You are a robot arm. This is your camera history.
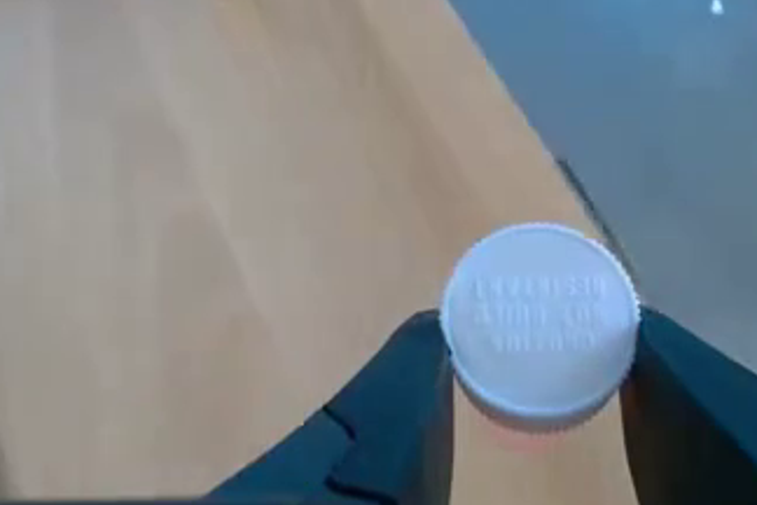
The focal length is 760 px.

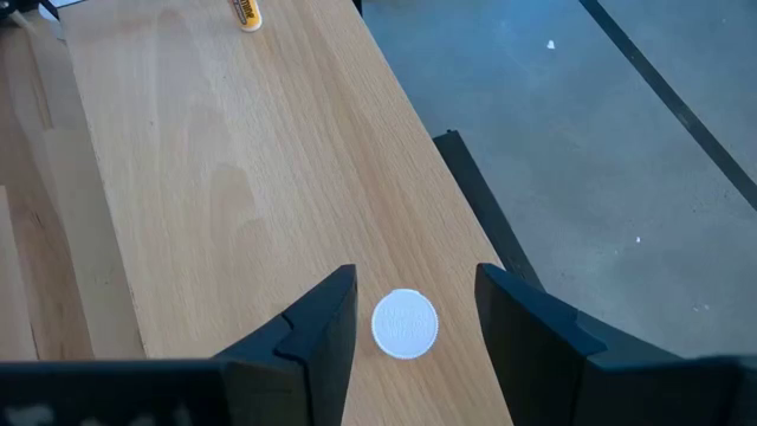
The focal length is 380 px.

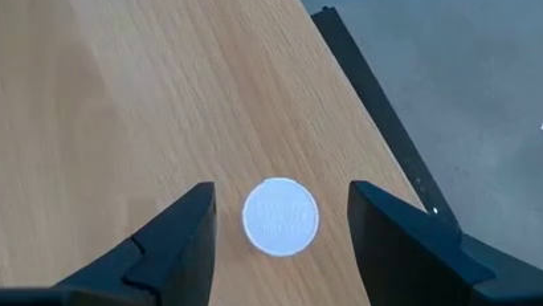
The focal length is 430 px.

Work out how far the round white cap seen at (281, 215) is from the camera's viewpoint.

145 mm

